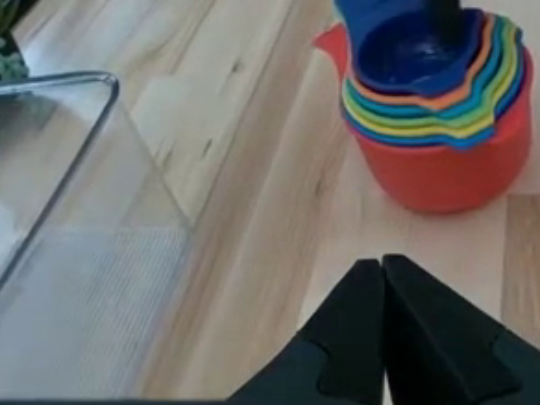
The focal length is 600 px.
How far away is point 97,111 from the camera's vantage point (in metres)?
0.274

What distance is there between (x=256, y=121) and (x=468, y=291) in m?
0.177

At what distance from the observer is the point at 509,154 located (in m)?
0.244

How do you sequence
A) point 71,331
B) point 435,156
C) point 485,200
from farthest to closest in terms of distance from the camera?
point 71,331
point 485,200
point 435,156

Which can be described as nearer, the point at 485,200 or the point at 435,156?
the point at 435,156

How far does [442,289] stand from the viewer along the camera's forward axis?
0.288 ft

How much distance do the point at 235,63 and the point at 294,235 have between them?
0.169m

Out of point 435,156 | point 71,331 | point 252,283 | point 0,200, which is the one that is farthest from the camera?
point 0,200

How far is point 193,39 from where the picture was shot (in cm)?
46.1

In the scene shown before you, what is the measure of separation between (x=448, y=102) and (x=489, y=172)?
0.141ft

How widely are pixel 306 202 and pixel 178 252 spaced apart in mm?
72

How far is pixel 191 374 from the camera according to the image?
0.271 metres

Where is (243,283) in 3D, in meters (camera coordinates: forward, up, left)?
(0.293, -0.039, 0.012)

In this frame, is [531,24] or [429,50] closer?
[429,50]

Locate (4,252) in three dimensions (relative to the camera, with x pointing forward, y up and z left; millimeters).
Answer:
(378, -30, 159)

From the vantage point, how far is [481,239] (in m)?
0.256

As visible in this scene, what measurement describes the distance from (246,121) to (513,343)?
0.313 m

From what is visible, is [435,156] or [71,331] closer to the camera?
[435,156]

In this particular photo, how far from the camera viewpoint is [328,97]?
0.358 metres

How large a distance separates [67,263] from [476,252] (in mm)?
225

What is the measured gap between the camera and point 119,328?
0.305m

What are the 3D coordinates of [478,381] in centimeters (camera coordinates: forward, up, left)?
(6.1, -1.9, -2.2)

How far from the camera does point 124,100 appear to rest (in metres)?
0.441
